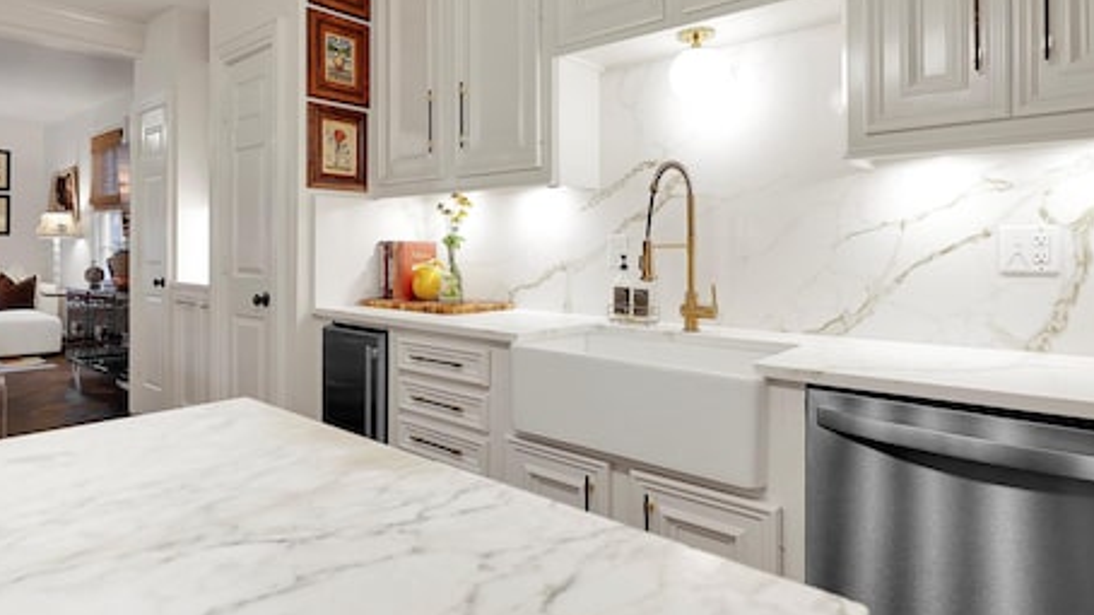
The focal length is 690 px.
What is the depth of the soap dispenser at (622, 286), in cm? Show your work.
Edges: (621, 253), (620, 319)
Physical span ≈ 23.2 cm
Span in the image = √((621 - 620)² + (319 - 253)²) = 66 px
Distance from the camera = focal length · physical span / span in the image = 690 · 23.2 / 66 = 242.5 cm
